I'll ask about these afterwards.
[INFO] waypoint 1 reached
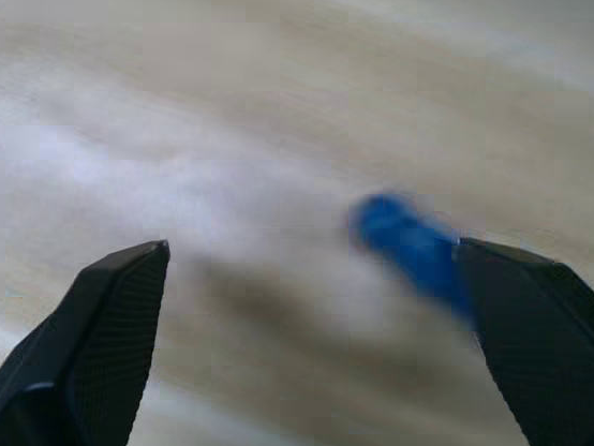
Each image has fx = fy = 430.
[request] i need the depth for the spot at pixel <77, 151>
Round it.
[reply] Around 14 cm.
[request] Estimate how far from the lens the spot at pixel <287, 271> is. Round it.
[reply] Around 13 cm.
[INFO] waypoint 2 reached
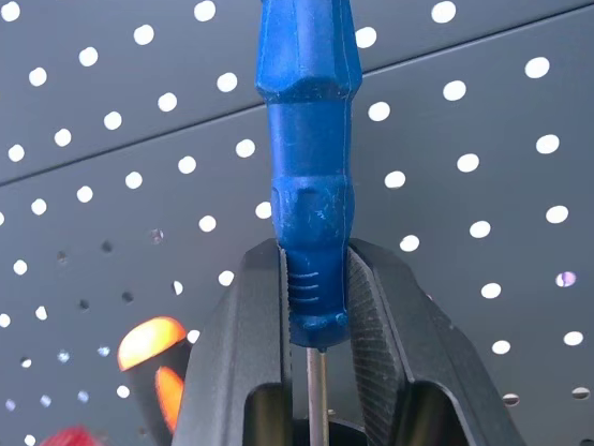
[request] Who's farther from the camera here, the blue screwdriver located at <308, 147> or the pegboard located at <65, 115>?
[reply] The pegboard.
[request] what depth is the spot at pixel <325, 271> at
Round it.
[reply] Around 9 cm.
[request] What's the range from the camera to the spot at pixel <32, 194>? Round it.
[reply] Around 18 cm.
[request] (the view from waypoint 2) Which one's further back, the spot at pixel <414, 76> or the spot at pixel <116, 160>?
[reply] The spot at pixel <116, 160>.
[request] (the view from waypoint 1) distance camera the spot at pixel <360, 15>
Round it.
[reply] Around 14 cm.
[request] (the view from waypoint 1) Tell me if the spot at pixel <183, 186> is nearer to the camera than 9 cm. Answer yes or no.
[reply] No.
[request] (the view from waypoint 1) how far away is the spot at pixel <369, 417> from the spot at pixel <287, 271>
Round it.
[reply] Around 5 cm.
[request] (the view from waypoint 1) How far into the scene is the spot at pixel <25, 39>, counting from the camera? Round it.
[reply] Around 14 cm.
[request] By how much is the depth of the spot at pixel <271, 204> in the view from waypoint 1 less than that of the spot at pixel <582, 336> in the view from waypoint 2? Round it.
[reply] 3 cm.
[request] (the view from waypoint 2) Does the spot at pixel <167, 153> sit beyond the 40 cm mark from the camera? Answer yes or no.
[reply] No.
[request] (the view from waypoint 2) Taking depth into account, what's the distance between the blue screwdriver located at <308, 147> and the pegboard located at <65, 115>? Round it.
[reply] Around 13 cm.
